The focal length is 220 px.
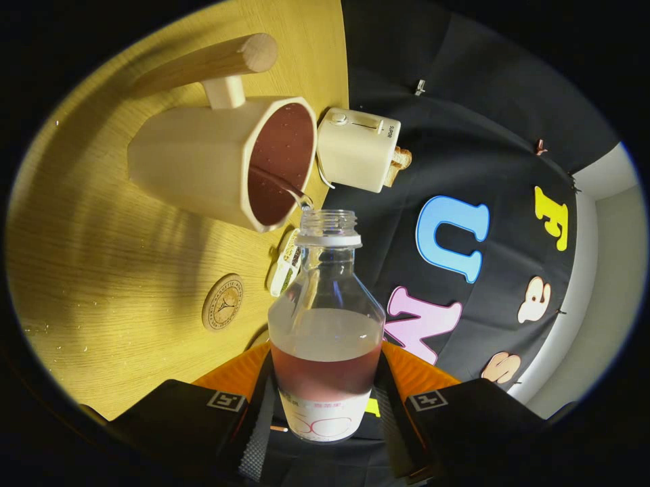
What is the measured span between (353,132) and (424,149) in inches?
21.78

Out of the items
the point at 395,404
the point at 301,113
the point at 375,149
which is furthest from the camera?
the point at 375,149

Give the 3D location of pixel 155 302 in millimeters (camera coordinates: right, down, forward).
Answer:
(-145, 55, 142)

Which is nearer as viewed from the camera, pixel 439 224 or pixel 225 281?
pixel 225 281

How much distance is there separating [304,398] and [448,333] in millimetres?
770

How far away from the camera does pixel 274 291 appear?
0.382 meters

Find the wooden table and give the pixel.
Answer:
[115,283]

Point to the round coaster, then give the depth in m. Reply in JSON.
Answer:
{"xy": [223, 302], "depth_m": 0.241}

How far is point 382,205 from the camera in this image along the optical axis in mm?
734

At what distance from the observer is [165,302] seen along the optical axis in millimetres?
154

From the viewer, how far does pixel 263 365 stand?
0.331 ft

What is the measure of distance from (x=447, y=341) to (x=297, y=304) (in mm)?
803

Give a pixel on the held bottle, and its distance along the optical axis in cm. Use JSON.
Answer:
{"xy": [326, 338], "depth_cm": 8.9}

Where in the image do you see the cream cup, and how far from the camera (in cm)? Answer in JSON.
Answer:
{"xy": [227, 159], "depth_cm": 6.9}

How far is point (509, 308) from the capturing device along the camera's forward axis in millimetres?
632

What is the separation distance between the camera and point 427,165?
740 mm

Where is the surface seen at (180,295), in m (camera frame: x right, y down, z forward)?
(-0.139, 0.056, 0.175)

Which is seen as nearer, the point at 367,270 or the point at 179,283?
the point at 179,283

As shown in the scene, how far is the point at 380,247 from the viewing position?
2.345 ft

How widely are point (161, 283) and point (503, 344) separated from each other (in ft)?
3.613

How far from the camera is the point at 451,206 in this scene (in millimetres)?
711
